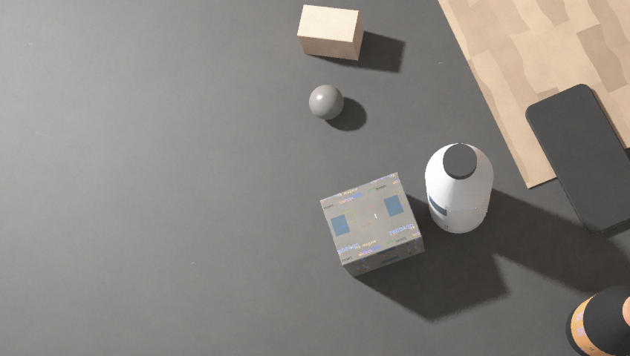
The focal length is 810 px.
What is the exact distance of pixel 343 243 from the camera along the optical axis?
2.656 feet

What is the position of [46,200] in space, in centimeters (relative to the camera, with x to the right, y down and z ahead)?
(-32.4, 2.7, 97.2)

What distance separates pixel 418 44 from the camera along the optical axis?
94.5 centimetres

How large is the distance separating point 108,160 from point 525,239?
0.49 meters

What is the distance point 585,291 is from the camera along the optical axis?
0.85 metres

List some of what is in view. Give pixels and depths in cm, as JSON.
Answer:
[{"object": "ball", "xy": [326, 101], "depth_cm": 90.5}, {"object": "box", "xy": [330, 32], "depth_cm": 90.9}, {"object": "bottle", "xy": [458, 187], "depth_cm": 73.8}]

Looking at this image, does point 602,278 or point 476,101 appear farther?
point 476,101

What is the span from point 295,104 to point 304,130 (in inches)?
1.32

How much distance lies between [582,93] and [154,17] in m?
0.52

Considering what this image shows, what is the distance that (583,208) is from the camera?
85.7cm

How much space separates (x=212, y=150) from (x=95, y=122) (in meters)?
0.16

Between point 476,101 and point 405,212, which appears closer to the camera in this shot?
point 405,212

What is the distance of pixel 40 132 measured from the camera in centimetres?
99.7

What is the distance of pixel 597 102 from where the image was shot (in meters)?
0.88

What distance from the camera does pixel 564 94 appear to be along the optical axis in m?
0.89

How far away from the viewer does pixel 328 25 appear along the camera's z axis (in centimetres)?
91.1

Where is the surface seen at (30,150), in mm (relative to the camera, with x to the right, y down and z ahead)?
(-350, -33, 992)

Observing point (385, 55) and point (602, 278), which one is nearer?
point (602, 278)
